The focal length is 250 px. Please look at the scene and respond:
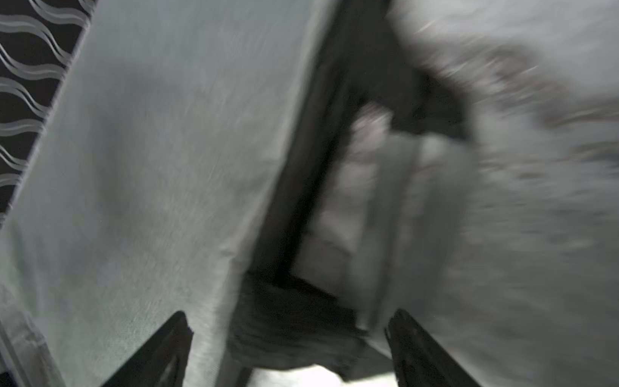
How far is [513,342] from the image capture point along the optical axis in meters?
0.125

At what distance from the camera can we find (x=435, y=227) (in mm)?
141

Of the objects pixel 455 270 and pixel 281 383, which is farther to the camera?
pixel 281 383

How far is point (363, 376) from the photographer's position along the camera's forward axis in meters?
0.144

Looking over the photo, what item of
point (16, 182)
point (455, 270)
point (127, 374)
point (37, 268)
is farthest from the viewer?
point (16, 182)

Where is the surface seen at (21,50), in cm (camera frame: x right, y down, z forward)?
(-40.8, -18.9, 33.1)

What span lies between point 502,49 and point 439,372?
155 millimetres

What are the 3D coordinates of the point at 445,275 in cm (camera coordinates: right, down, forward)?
(7.0, 3.9, 13.7)

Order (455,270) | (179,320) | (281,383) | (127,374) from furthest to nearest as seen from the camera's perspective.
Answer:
(281,383)
(455,270)
(179,320)
(127,374)

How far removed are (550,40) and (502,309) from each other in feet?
0.425

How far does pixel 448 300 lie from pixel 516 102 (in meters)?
0.102

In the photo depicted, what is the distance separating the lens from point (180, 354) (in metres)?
0.087

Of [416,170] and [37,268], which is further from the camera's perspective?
[37,268]

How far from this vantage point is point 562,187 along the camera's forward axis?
127 mm

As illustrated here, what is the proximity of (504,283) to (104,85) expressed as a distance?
338 mm

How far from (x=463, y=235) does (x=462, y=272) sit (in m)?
0.017

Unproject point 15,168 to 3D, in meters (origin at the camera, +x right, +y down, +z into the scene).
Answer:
(-0.455, -0.036, 0.366)

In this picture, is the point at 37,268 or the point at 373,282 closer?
the point at 373,282

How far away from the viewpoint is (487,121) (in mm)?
140

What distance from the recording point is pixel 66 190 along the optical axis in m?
0.244

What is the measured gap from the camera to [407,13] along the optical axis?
16.1 centimetres

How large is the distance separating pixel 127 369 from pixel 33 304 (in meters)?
0.297

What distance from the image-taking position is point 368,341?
0.145 metres
